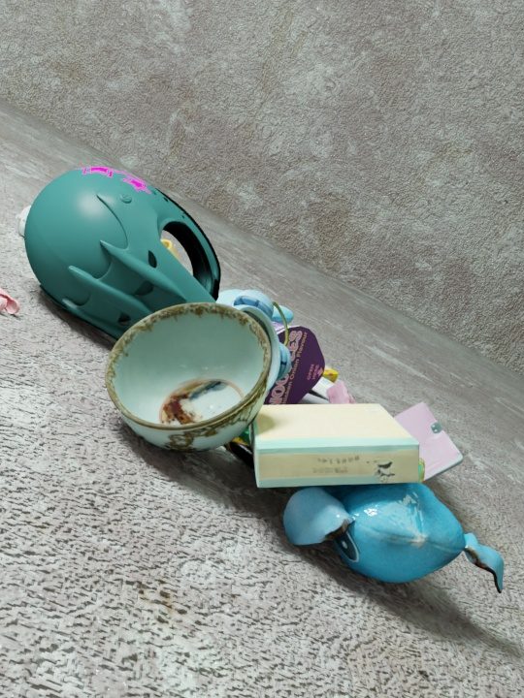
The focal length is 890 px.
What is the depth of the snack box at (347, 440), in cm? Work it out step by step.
Opposite edges: (253, 449), (419, 444)
Actual span ≈ 16.0 cm
Span in the image = √((419 − 253)² + (449 − 444)²) = 166 px
Distance = focal length × actual span / span in the image = 890 × 16.0 / 166 = 85.8 cm
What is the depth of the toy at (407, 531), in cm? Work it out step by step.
Opposite edges: (286, 531), (499, 552)
Actual span ≈ 20.5 cm
Span in the image = √((499 − 286)² + (552 − 531)²) = 214 px
Distance = focal length × actual span / span in the image = 890 × 20.5 / 214 = 85.3 cm
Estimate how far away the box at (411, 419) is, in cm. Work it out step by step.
Opposite edges: (337, 381), (446, 470)
Actual span ≈ 18.0 cm
Span in the image = √((446 − 337)² + (470 − 381)²) = 141 px
Distance = focal length × actual span / span in the image = 890 × 18.0 / 141 = 113.6 cm
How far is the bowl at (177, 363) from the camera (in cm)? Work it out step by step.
Opposite edges: (106, 364), (274, 364)
Actual span ≈ 16.3 cm
Span in the image = 274 − 106 = 168 px
Distance = focal length × actual span / span in the image = 890 × 16.3 / 168 = 86.4 cm
